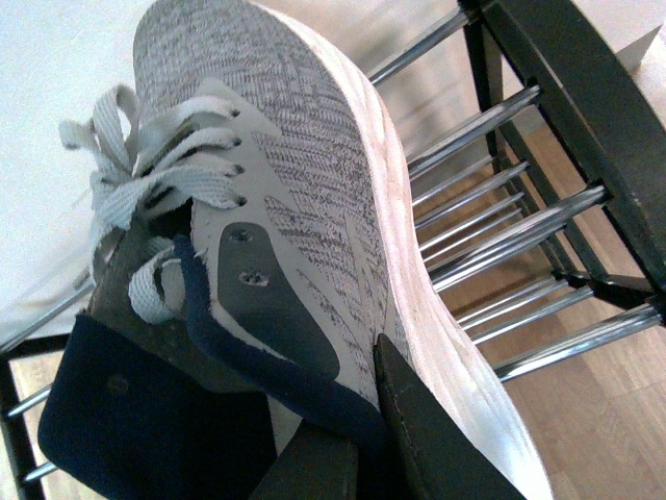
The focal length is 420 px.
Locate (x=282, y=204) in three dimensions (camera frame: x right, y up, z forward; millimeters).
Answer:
(-12, 12, 101)

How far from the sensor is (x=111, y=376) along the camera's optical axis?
0.096m

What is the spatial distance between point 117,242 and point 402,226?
0.285 feet

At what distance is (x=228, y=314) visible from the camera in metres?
0.073

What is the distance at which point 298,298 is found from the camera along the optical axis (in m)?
0.081

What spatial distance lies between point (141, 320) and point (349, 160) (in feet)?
0.240

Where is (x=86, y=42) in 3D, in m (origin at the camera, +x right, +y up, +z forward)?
(-0.120, 0.103, 0.199)

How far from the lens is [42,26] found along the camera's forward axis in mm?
184

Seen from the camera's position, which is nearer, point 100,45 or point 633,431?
point 100,45

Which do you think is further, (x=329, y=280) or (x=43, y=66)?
(x=43, y=66)

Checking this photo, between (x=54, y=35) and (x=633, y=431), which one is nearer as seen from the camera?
(x=54, y=35)

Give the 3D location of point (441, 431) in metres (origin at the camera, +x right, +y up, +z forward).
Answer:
(0.018, -0.029, 0.067)

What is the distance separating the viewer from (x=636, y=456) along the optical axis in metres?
0.609

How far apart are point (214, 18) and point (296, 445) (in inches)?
5.77

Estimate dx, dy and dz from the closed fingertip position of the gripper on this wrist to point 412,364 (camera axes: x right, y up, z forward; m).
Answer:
(0.014, -0.007, 0.012)

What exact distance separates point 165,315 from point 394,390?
5.1 cm

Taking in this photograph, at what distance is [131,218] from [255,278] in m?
0.041

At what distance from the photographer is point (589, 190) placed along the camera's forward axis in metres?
0.190

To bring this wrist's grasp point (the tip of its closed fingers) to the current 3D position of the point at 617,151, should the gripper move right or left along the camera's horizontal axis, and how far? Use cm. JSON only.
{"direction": "right", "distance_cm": 10.9}

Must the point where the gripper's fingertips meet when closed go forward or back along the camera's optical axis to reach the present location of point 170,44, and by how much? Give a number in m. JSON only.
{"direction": "forward", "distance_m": 0.048}

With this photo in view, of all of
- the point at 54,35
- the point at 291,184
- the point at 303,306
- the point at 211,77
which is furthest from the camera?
the point at 54,35

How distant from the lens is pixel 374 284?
105mm

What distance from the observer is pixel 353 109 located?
5.42 inches

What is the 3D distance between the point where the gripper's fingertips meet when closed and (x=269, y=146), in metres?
0.061

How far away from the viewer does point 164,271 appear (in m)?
0.088

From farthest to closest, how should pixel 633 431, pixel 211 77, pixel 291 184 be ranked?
pixel 633 431, pixel 211 77, pixel 291 184

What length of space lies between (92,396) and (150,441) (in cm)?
1.7
